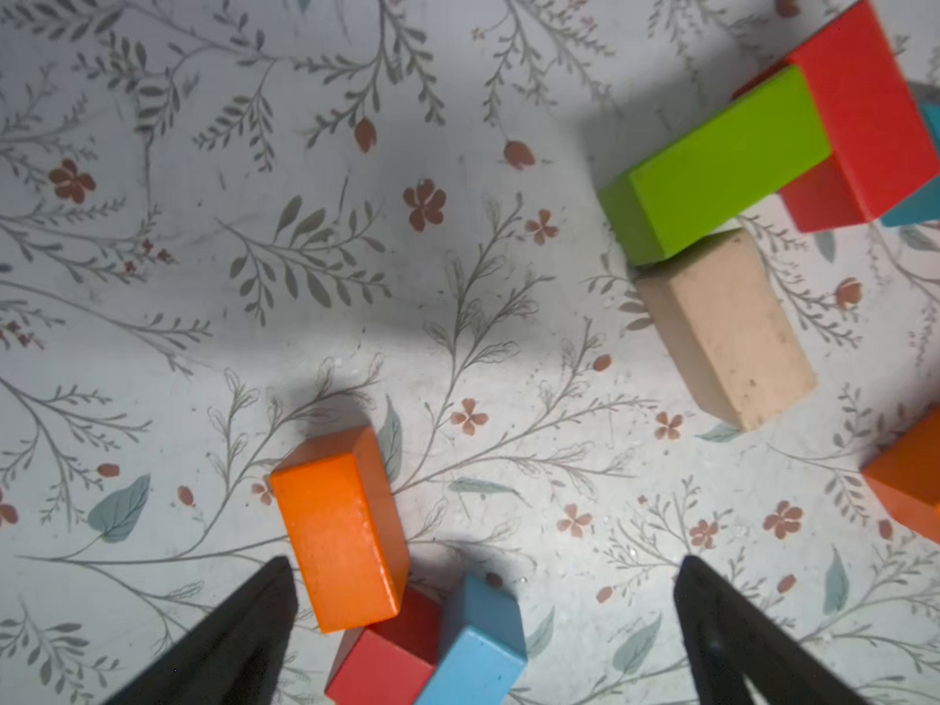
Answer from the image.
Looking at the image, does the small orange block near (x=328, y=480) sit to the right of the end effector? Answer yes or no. no
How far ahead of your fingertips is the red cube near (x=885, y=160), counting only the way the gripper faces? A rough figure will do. around 3 inches
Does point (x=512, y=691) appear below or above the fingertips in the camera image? below
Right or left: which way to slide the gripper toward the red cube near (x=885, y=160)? right
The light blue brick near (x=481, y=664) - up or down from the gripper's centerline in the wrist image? down
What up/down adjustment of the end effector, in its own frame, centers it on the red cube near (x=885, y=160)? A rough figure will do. up 3 inches
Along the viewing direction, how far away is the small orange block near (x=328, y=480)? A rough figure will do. around 5 inches
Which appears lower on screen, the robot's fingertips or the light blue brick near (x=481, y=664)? the light blue brick near (x=481, y=664)
